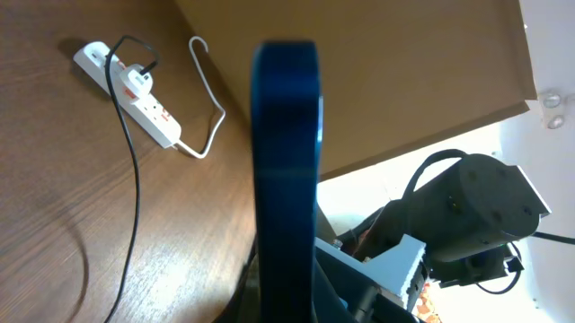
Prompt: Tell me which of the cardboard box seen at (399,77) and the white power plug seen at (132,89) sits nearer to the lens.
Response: The white power plug is closer.

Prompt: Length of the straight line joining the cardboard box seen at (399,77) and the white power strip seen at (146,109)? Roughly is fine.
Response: About 664 mm, straight-line.

